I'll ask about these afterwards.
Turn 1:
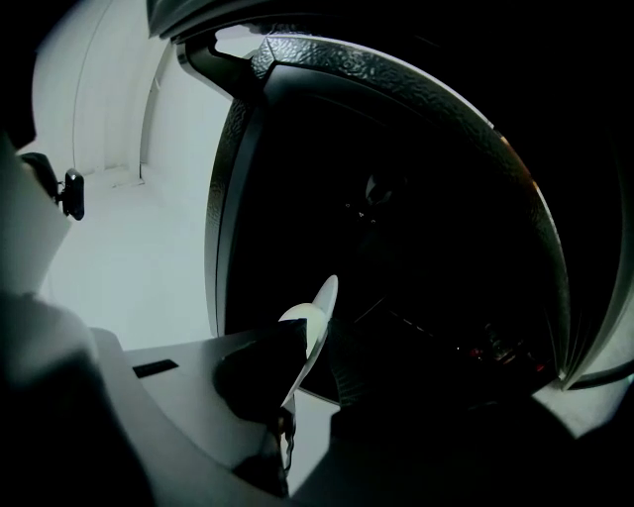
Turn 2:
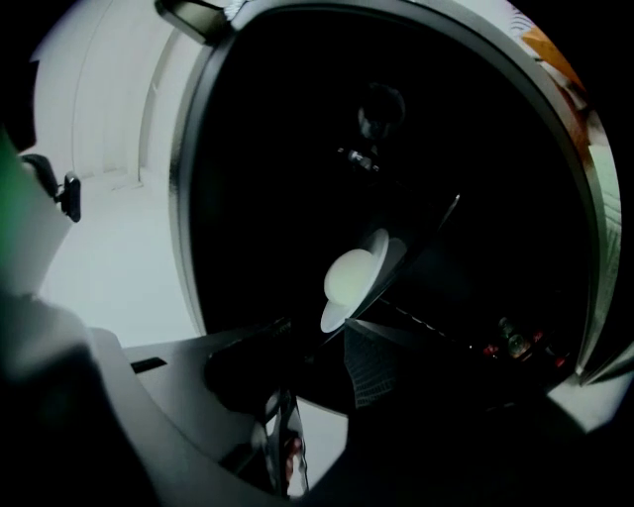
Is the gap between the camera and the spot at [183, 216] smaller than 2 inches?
No.
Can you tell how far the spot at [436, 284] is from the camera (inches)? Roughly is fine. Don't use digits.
Thirteen inches.
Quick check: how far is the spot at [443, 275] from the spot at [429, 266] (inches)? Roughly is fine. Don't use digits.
Two inches.
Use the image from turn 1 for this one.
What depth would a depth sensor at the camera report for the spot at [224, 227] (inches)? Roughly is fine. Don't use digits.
Four inches.
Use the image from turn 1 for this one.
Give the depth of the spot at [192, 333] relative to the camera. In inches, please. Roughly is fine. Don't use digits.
Sixteen inches.
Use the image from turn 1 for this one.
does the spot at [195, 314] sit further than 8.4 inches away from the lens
Yes.
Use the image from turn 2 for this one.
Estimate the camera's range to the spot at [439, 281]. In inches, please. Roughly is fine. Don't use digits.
Thirteen inches.
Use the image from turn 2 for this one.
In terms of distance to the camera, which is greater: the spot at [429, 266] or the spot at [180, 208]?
The spot at [429, 266].
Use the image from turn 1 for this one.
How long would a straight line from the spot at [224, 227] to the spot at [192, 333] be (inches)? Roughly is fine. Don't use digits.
Twenty-three inches.
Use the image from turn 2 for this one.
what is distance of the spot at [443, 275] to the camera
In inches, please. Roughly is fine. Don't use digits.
Twelve inches.
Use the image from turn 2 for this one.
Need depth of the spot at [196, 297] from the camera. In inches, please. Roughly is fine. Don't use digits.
Four inches.
